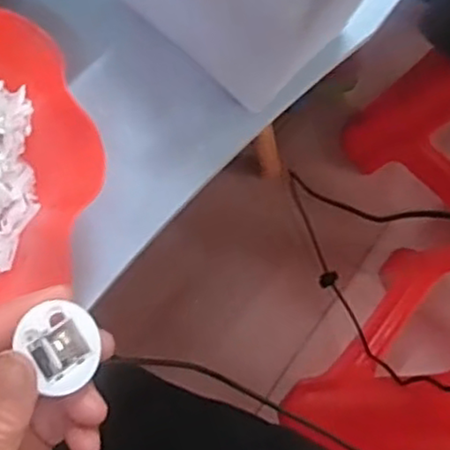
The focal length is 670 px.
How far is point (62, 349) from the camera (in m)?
0.246
